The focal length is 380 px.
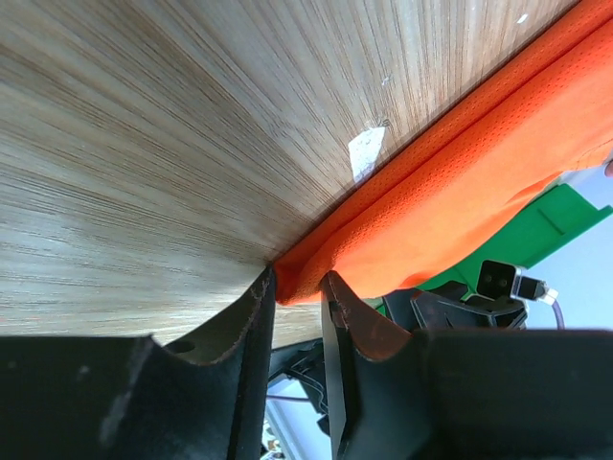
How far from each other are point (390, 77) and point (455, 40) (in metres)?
0.019

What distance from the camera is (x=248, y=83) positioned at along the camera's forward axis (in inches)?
2.55

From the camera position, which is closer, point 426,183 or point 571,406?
point 571,406

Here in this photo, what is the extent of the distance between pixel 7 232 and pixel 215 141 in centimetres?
3.8

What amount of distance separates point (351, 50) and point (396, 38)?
0.44 inches

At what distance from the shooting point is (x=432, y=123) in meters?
0.120

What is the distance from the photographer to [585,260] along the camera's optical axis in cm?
67.4

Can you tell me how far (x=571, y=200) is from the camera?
453 millimetres

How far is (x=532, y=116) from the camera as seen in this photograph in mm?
117

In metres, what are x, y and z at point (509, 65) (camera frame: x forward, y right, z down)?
(0.111, 0.060, -0.050)

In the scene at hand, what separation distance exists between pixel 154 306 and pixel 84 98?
0.261 ft

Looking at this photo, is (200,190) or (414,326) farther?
(414,326)

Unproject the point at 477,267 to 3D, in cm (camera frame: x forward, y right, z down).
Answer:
(46.7, 21.2, 4.4)

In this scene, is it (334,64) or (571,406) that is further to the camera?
(334,64)

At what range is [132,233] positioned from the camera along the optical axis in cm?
8.1

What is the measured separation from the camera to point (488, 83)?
11.3cm

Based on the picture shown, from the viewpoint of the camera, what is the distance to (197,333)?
0.283ft
